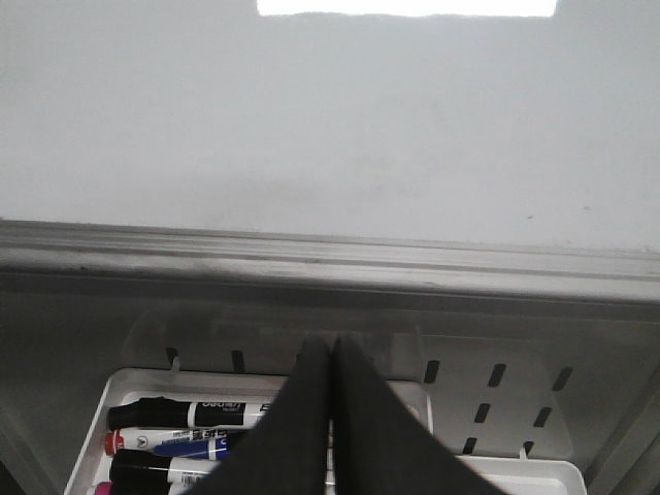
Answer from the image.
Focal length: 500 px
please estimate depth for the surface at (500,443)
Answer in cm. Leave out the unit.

35.6

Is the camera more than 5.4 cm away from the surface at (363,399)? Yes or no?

yes

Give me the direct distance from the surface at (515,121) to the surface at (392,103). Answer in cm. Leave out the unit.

4.7

